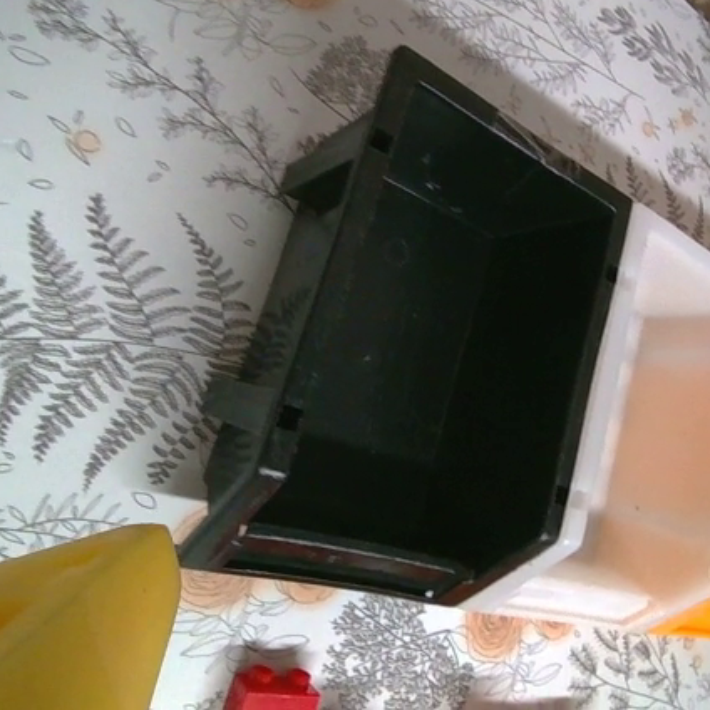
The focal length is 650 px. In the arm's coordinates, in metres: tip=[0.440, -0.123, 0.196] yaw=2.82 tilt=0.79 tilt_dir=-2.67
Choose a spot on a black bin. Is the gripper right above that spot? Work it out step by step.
Black bin: at (401, 414)
Spot straight below the gripper: (164, 440)
Error right in the picture ~ 0.099 m
Error up in the picture ~ 0.004 m
Picture right, in the arm's axes = (cos(yaw), sin(yaw)) = (cos(2.82), sin(2.82)) = (-0.949, 0.316)
Picture up, in the arm's axes = (-sin(yaw), cos(yaw)) = (-0.316, -0.949)
Move = error right * picture right + error up * picture up = 0.099 * (-0.949, 0.316) + 0.004 * (-0.316, -0.949) = (-0.095, 0.027) m
Target = tip + move = (0.440, -0.123) + (-0.095, 0.027) = (0.345, -0.096) m
Length of the move = sqrt((-0.095)**2 + 0.027**2) = 0.099 m
Lined up (within 0.02 m)? 0.099 >= 0.02, so no
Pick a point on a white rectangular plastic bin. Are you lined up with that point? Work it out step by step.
White rectangular plastic bin: at (675, 411)
Spot straight below the gripper: (164, 440)
Error right in the picture ~ 0.254 m
Error up in the picture ~ -0.001 m
Picture right, in the arm's axes = (cos(yaw), sin(yaw)) = (cos(2.82), sin(2.82)) = (-0.949, 0.316)
Picture up, in the arm's axes = (-sin(yaw), cos(yaw)) = (-0.316, -0.949)
Move = error right * picture right + error up * picture up = 0.254 * (-0.949, 0.316) + (-0.001) * (-0.316, -0.949) = (-0.241, 0.081) m
Target = tip + move = (0.440, -0.123) + (-0.241, 0.081) = (0.199, -0.042) m
Length of the move = sqrt((-0.241)**2 + 0.081**2) = 0.254 m
Lined up (within 0.02 m)? 0.254 >= 0.02, so no
